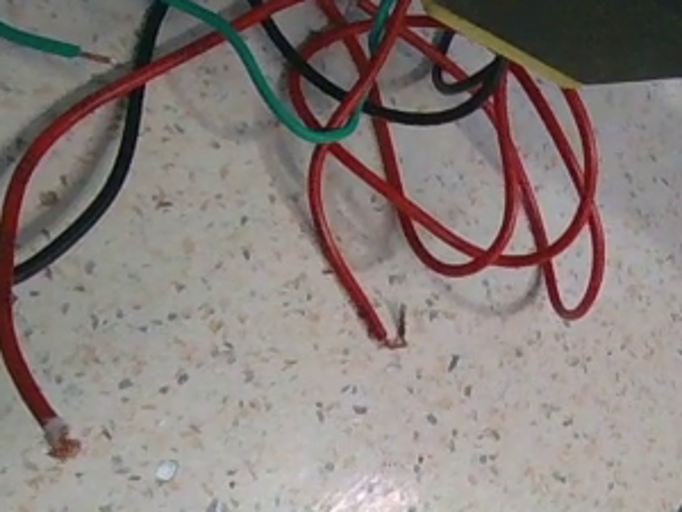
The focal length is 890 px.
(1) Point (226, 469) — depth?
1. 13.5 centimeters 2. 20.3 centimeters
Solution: 2
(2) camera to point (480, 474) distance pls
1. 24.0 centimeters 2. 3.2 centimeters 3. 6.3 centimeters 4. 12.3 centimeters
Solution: 1
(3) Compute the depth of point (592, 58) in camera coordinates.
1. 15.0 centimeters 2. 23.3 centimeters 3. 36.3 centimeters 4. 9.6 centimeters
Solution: 1
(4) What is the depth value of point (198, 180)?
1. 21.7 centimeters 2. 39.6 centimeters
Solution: 1
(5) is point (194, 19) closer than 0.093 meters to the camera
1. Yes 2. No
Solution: 2
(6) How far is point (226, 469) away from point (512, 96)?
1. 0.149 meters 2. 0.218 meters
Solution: 1
